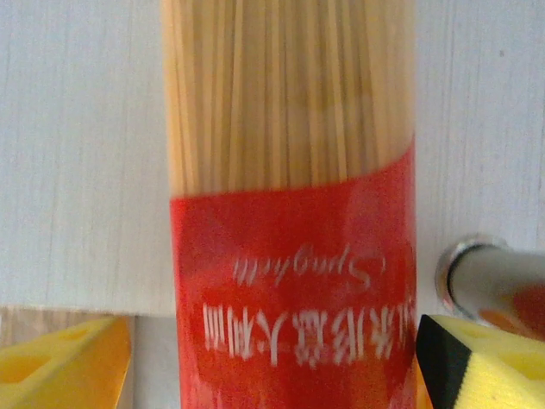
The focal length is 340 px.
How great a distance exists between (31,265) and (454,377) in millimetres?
141

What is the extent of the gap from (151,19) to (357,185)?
10.0 cm

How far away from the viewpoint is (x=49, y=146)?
0.124m

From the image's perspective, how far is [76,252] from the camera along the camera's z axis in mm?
125

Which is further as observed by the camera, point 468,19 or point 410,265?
point 468,19

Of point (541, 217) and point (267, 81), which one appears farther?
point (541, 217)

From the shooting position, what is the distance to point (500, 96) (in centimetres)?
12.3

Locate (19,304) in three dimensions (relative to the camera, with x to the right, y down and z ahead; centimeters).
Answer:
(-9.5, 3.7, 12.5)

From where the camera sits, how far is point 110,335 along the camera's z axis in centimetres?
8.3

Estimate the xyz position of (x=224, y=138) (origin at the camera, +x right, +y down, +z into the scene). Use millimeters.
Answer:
(-13, -18, 93)

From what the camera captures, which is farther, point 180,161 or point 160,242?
point 160,242

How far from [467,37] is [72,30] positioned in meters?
0.146

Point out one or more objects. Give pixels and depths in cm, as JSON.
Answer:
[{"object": "red spaghetti pack", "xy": [290, 213], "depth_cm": 8.7}, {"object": "steel leg", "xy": [487, 283], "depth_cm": 10.3}]

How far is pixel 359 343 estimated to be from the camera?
0.084 meters

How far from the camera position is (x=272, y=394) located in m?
0.085

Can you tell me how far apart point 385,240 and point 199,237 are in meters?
0.050

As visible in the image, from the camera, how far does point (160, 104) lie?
0.411 ft

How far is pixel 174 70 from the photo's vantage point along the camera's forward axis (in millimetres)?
99
